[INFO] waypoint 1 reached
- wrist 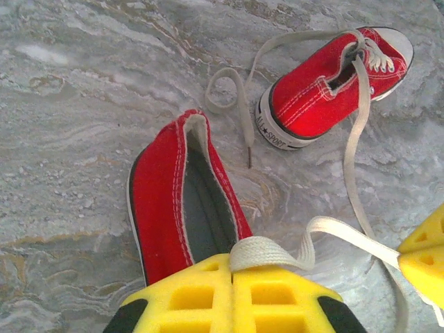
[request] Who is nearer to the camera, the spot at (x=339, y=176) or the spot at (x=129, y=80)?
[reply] The spot at (x=129, y=80).
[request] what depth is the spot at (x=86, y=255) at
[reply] 16.8 centimetres.
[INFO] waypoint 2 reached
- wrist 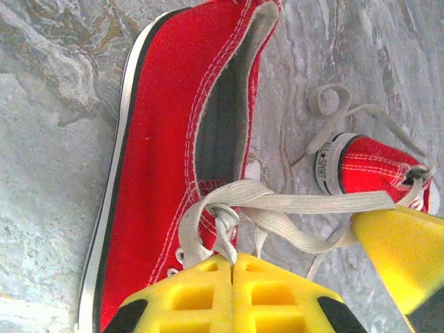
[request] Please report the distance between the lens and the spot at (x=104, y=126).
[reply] 14.7 centimetres.
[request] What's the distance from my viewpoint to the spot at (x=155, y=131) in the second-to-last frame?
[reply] 21.4 centimetres.
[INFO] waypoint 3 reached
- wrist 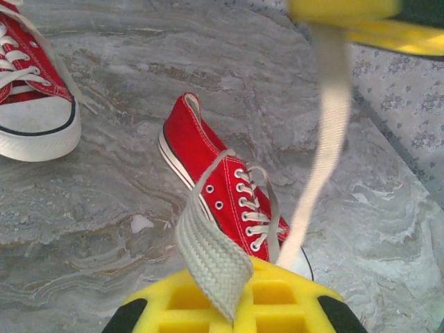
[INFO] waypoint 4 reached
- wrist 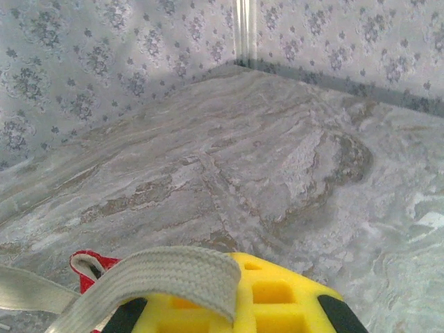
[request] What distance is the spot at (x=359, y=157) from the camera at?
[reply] 37.1 centimetres.
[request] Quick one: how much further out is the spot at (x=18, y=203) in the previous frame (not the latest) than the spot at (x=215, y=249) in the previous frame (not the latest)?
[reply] 16.7 centimetres.
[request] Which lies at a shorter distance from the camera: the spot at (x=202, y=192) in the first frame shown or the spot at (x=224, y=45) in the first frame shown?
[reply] The spot at (x=202, y=192) in the first frame shown.
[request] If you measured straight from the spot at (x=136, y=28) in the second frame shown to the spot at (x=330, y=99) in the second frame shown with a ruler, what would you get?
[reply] 19.4 centimetres.
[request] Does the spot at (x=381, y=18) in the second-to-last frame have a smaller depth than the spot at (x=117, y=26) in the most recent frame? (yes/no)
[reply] Yes.
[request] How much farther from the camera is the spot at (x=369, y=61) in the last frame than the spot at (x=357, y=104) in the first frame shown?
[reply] 28.6 centimetres.
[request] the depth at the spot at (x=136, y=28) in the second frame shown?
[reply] 15.1 centimetres.
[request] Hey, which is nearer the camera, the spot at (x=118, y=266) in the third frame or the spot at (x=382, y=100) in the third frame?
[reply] The spot at (x=118, y=266) in the third frame.
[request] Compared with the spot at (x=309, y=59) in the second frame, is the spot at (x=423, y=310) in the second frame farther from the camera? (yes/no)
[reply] No.
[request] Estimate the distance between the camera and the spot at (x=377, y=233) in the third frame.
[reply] 42.5 centimetres.
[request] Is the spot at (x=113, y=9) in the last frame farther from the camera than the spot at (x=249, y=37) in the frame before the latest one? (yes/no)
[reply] No.
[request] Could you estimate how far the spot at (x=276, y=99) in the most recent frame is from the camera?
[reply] 51.8 centimetres.
